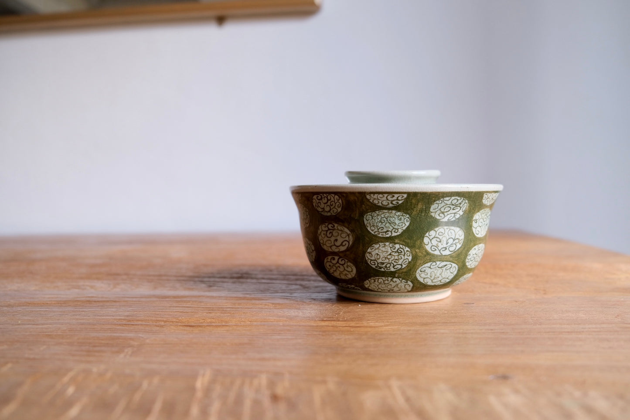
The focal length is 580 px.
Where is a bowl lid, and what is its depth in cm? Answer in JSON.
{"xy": [397, 183], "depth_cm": 34.6}
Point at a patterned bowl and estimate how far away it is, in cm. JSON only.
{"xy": [395, 233], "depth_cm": 34.2}
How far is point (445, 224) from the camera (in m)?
0.344
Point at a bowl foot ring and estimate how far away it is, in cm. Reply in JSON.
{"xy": [393, 296], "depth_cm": 35.8}
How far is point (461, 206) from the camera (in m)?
0.344
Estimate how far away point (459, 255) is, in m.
0.351
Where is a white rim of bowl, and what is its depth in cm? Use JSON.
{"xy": [398, 187], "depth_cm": 33.1}
